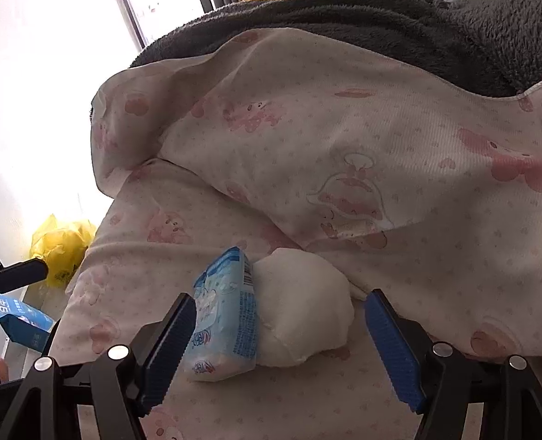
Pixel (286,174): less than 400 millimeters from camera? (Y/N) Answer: Y
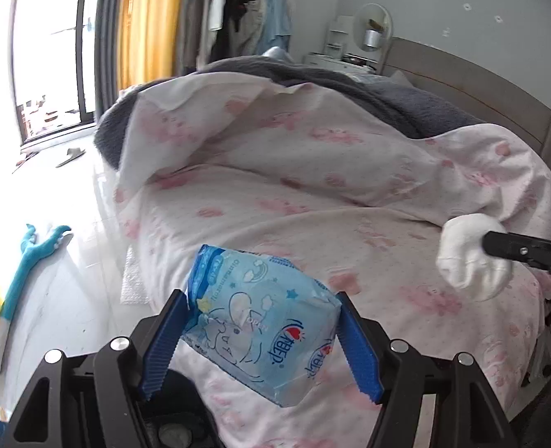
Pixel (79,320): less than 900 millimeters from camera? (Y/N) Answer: Y
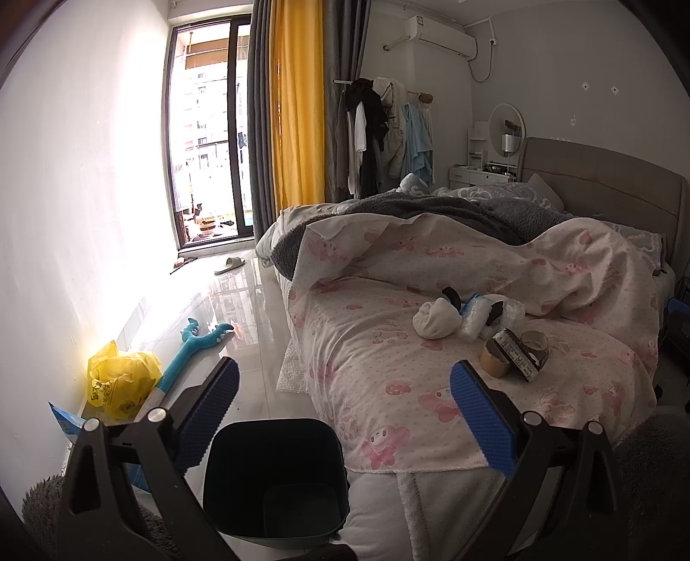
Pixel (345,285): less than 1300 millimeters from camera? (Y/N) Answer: Y
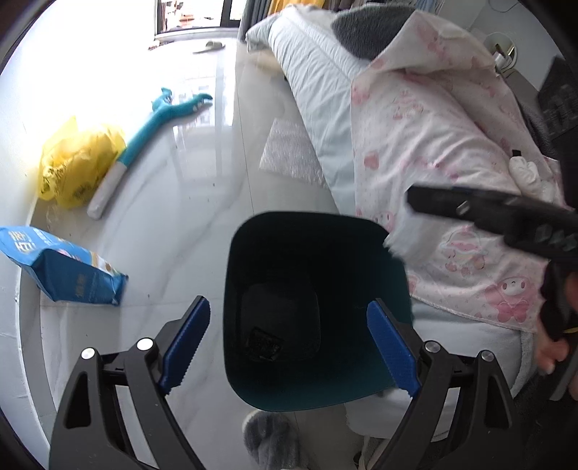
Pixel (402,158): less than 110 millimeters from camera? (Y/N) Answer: N
